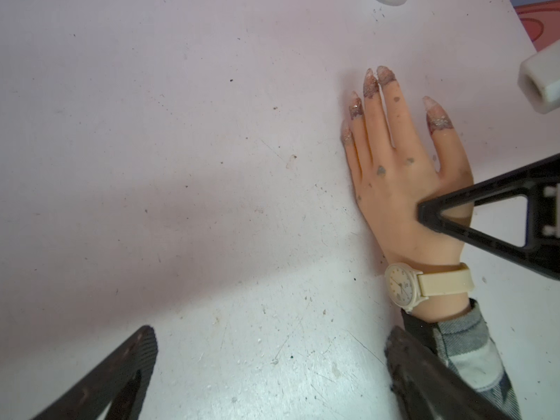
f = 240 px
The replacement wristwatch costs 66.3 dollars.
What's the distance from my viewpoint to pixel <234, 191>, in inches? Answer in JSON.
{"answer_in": 8.0}

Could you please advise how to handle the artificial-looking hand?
Please hold it gently around the palm and avoid pulling on its slender fingers.

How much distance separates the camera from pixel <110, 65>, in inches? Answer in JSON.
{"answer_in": 7.6}

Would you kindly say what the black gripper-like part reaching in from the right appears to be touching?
The artificial-looking hand

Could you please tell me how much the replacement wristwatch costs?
The replacement wristwatch costs 66.3 dollars.

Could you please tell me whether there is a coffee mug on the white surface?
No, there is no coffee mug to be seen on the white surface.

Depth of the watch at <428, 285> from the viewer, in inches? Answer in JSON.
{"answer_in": 7.3}

